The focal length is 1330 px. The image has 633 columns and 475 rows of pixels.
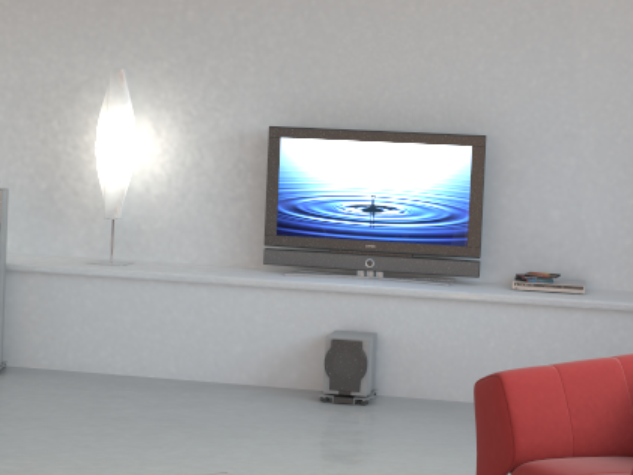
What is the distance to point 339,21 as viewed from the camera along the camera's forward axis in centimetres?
845

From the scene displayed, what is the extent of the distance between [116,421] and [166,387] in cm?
99

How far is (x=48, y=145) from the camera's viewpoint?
8912mm

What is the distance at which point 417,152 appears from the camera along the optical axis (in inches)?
321

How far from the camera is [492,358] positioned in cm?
779

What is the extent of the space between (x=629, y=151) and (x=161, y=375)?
10.4 ft

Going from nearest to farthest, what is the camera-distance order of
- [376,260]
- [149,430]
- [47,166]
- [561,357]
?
[149,430] < [561,357] < [376,260] < [47,166]

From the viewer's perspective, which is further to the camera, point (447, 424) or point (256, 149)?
point (256, 149)

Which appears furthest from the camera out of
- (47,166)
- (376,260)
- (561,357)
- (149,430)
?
(47,166)

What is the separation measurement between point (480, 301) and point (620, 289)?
1030mm

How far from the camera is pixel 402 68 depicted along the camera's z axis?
838 cm

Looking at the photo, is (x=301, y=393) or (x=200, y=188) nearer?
(x=301, y=393)

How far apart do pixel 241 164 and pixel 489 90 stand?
1.67 meters

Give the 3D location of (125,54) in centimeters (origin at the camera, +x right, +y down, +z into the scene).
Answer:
(-125, -120, 876)

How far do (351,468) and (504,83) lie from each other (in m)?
3.07

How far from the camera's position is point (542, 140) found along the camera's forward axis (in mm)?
8235

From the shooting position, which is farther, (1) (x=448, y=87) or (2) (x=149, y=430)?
(1) (x=448, y=87)

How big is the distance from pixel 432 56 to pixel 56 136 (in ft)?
8.40

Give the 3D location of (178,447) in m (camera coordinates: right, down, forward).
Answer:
(-0.66, 1.00, 6.47)

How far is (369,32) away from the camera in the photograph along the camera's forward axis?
8416 mm

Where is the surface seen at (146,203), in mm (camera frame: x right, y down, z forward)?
(-1114, -224, 8794)

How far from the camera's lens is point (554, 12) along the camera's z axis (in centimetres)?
817

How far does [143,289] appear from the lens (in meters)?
8.21
